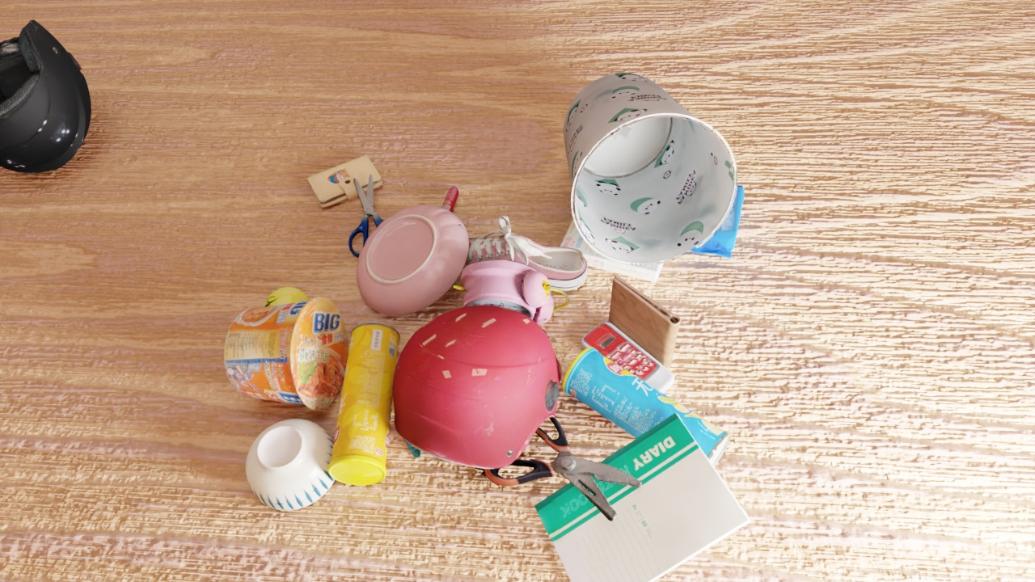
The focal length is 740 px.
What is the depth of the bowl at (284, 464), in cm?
94.1
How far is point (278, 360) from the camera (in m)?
0.945
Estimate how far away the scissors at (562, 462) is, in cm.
91.4
